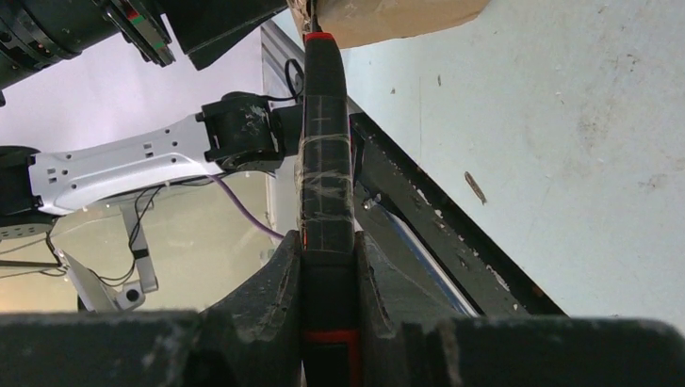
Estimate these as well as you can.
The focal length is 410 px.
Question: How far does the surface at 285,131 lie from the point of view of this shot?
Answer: 49.0 cm

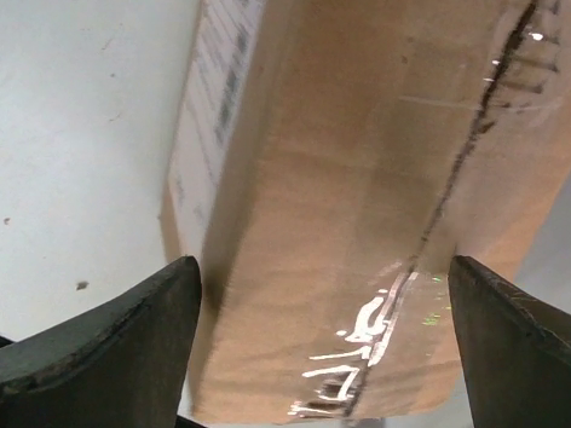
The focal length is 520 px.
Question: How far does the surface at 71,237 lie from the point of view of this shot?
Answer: 24.9 cm

